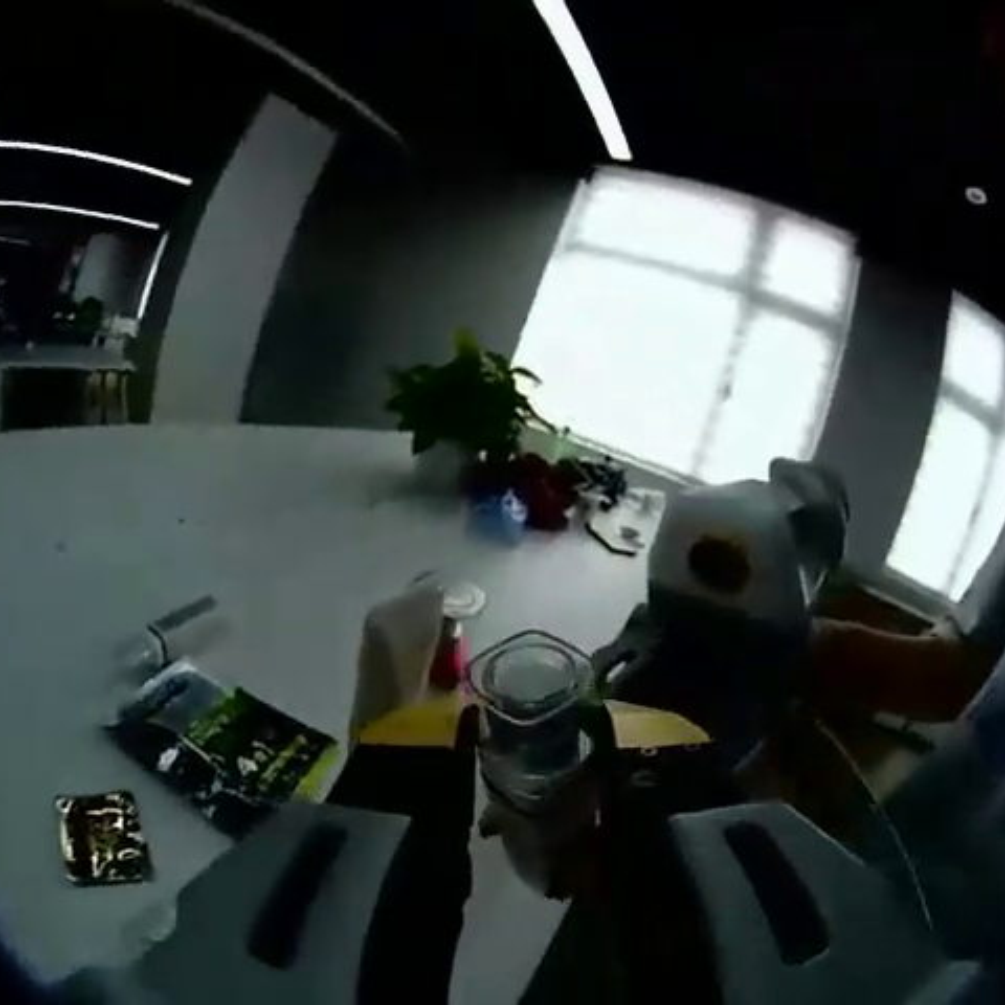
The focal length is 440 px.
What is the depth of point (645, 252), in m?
2.156
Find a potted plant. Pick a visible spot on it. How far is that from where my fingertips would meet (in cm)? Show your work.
Where the fingertips would meet: pixel (513, 687), depth ~ 12.4 cm
Potted plant: pixel (465, 409), depth ~ 95.1 cm
Ahead = object depth - fingertip depth = 95.1 - 12.4 = 82.7 cm
Right of the fingertips ~ -12.2 cm
Down from the fingertips ~ -28.5 cm
Total distance = sqrt(ahead**2 + right**2 + down**2) = sqrt(82.7**2 + (-12.2)**2 + (-28.5)**2) = 88.3 cm
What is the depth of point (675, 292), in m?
2.144
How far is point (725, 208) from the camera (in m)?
1.946
